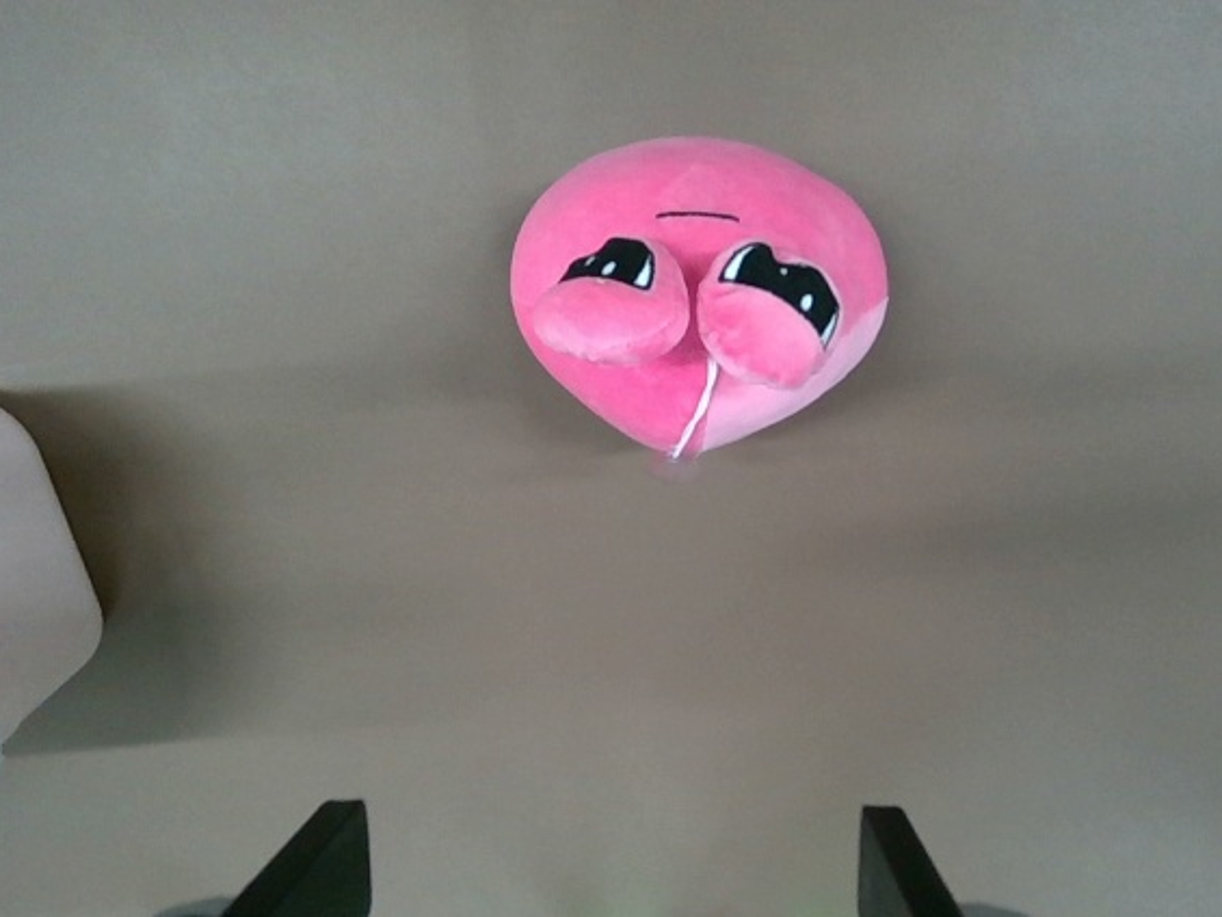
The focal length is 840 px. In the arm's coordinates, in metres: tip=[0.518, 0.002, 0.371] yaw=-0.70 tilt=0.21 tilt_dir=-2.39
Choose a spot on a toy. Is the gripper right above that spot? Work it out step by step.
Toy: at (699, 282)
Where the gripper would land: (668, 427)
Error right in the picture ≈ 0.017 m
Error up in the picture ≈ 0.093 m
Picture right, in the arm's axes = (cos(yaw), sin(yaw)) = (cos(-0.70), sin(-0.70)) = (0.765, -0.644)
Picture up, in the arm's axes = (-sin(yaw), cos(yaw)) = (0.644, 0.765)
Move = error right × picture right + error up × picture up = 0.017 × (0.765, -0.644) + 0.093 × (0.644, 0.765) = (0.073, 0.060) m
Target = tip + move = (0.518, 0.002) + (0.073, 0.060) = (0.591, 0.062) m
Distance to move = √(0.073² + 0.060²) = 0.094 m
Lined up (within 0.02 m)? 0.094 ≥ 0.02, so no
